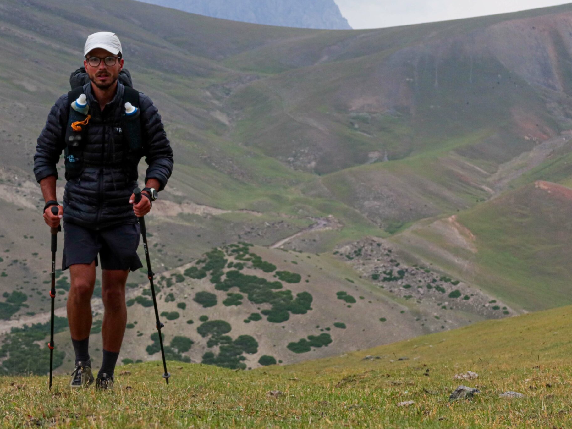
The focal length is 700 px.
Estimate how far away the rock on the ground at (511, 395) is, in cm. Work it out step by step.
Endpoints: (498, 395), (524, 395)
True size ≈ 38.5 cm
Size in pixels = 524 − 498 = 26 px
Distance from the camera = focal length × true size / size in pixels = 700 × 38.5 / 26 = 1036.5 cm
